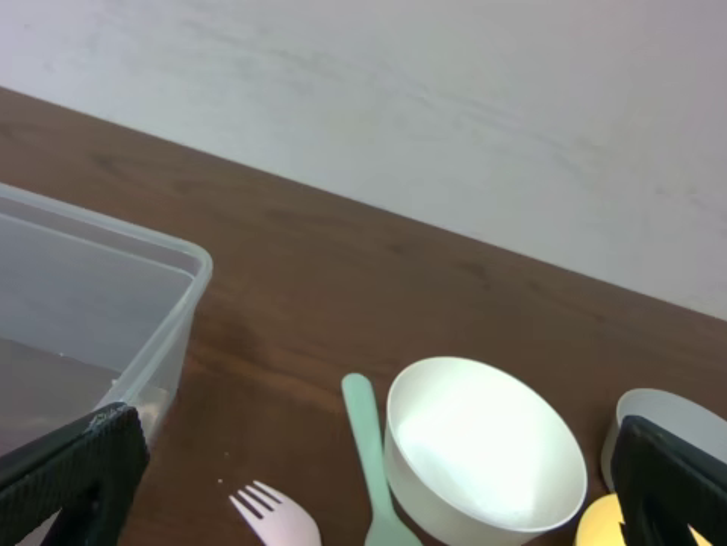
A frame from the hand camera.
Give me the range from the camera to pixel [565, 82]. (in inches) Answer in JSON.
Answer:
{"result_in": 19.9}
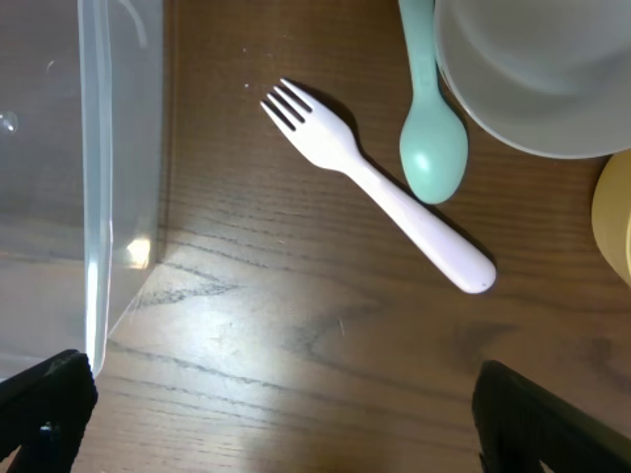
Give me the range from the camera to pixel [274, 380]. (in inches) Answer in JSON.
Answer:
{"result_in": 10.6}
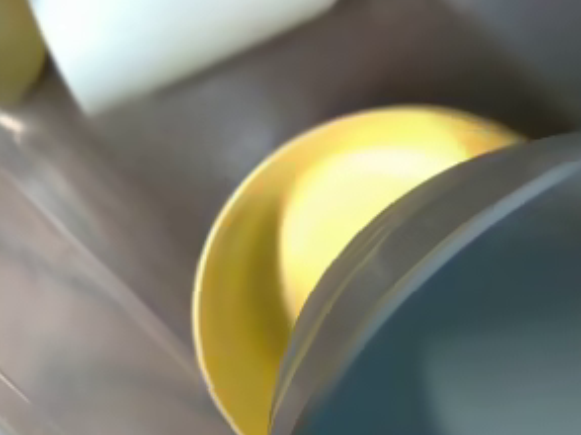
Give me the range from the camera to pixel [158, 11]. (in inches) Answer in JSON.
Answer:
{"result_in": 6.7}
